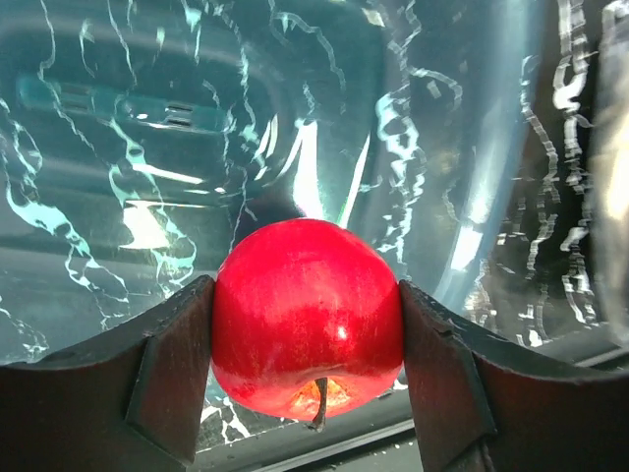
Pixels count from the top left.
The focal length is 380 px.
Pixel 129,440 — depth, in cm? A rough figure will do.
8 cm
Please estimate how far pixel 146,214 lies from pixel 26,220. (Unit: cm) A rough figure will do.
7 cm
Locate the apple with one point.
308,314
